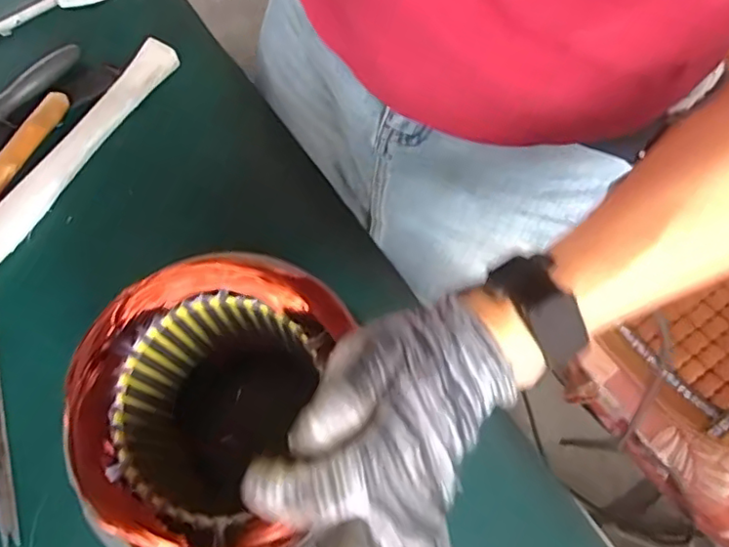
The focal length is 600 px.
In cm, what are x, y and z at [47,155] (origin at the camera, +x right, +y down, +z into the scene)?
(-27.0, -10.0, 47.4)

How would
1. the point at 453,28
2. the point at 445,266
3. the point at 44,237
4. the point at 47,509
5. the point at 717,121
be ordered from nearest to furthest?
the point at 717,121
the point at 453,28
the point at 47,509
the point at 44,237
the point at 445,266

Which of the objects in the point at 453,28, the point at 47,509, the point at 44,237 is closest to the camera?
the point at 453,28

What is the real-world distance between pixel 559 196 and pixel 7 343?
421 mm

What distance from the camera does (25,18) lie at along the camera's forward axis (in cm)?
53.8

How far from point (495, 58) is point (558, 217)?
149mm

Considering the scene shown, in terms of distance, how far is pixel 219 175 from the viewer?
485 mm

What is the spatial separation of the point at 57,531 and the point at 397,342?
0.990 feet

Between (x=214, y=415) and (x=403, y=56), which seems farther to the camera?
(x=214, y=415)

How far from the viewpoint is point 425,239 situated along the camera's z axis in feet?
1.70

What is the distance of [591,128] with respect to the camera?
353 mm

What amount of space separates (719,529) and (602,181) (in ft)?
1.41

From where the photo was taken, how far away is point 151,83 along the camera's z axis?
507mm

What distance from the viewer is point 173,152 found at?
49.8 cm

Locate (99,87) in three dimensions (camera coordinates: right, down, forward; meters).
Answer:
(-0.241, -0.169, 0.505)

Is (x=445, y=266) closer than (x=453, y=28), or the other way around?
(x=453, y=28)

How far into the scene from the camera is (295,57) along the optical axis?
46.8cm

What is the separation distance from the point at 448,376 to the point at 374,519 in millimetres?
67

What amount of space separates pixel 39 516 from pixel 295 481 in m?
0.27

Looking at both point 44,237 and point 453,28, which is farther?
point 44,237

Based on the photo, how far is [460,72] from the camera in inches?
13.24

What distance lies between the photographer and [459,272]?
1.756 ft

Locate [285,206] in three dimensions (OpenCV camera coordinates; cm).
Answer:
(-6.4, -5.4, 47.2)
